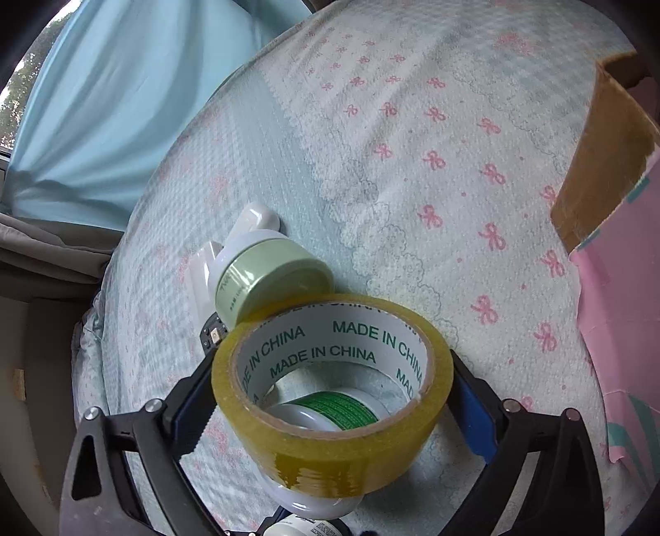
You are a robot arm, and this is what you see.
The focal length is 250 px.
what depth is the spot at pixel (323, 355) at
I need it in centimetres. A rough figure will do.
13 centimetres.
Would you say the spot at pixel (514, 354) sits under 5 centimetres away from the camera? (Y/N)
N.
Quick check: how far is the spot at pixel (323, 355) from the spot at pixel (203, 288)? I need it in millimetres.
142 millimetres.
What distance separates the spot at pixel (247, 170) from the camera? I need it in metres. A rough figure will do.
0.23 metres.
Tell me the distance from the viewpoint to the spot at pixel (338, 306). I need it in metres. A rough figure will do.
0.12 metres.
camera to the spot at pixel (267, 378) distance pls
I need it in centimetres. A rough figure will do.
12 centimetres.
